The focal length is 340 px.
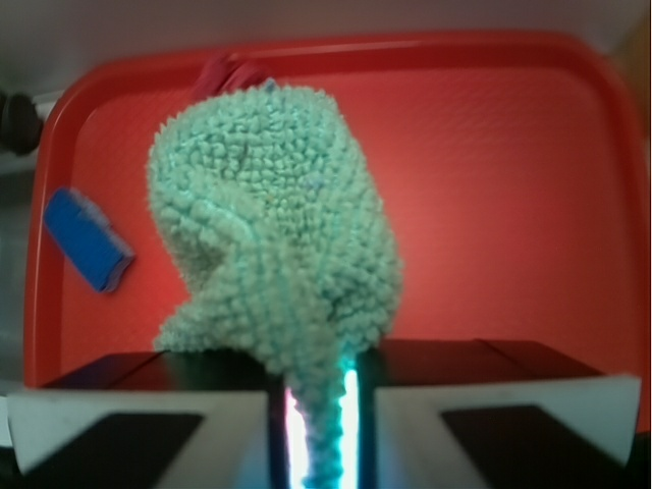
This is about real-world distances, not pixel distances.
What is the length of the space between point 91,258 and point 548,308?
1.037 ft

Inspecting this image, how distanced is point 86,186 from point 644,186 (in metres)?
0.41

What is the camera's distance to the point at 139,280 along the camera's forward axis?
0.780ft

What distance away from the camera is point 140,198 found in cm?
25.0

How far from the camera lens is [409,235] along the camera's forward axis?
236 millimetres

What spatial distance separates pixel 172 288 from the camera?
0.773 feet

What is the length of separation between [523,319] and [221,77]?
0.27 m

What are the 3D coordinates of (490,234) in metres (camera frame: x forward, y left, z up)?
(0.232, -0.127, 0.010)

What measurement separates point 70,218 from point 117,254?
0.05 metres

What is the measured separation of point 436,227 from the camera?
0.24 metres

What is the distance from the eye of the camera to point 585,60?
0.22 m

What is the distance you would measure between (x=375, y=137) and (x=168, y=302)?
0.19m

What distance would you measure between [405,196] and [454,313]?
0.09 metres

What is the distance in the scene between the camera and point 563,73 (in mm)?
236

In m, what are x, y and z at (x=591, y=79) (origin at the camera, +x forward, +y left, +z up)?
(0.227, -0.211, 0.127)

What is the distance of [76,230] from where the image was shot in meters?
0.23

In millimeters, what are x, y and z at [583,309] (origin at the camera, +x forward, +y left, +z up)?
(217, -188, -41)

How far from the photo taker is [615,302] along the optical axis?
0.705 ft
